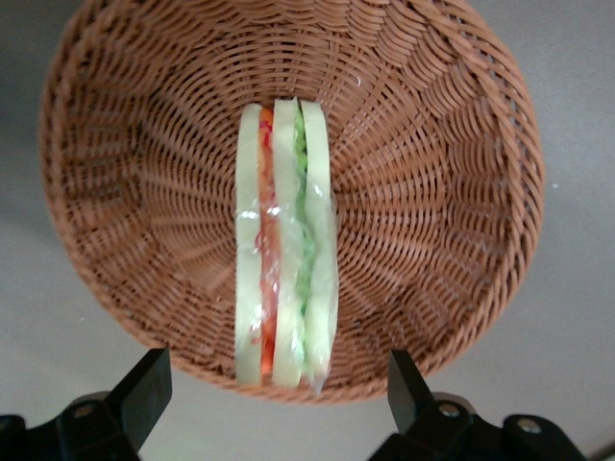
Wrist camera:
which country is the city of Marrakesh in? Morocco
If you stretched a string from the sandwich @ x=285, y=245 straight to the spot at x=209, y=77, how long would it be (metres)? 0.121 metres
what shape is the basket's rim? Round, roughly circular
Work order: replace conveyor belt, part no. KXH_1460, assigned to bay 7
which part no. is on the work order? KXH_1460
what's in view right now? A wrapped sandwich in a wicker basket on a grey surface, with black gripper fingers at the bottom edge.
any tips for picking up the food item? Grip it gently from both sides so the soft bread doesn't get squashed.
